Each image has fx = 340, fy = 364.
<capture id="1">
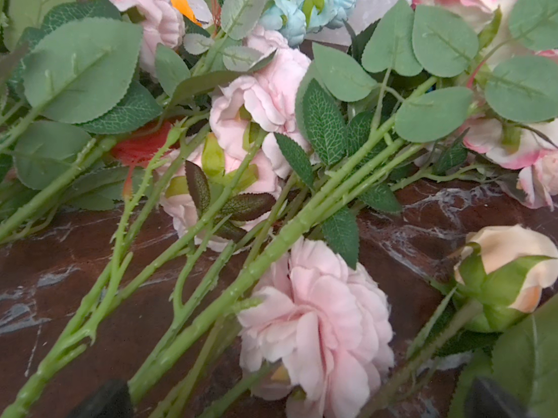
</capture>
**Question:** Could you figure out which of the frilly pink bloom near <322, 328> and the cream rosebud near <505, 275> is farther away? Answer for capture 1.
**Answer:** the cream rosebud

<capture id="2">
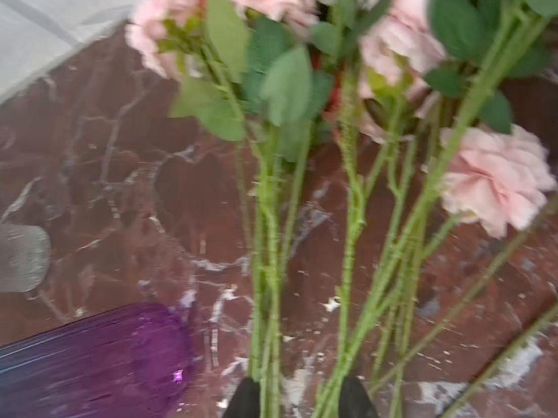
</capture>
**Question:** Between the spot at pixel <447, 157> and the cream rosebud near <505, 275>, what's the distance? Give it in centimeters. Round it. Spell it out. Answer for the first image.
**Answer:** eleven centimetres

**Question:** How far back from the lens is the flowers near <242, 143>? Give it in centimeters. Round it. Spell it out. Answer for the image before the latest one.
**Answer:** nineteen centimetres

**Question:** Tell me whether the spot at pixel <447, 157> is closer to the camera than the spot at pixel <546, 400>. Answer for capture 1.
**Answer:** no

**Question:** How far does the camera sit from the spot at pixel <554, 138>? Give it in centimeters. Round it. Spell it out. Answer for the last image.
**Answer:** twenty-three centimetres

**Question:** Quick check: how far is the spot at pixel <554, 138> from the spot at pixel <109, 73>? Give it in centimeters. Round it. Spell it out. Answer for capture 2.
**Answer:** fifty-one centimetres

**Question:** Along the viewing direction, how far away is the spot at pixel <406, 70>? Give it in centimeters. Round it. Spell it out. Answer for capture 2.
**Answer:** twenty-four centimetres

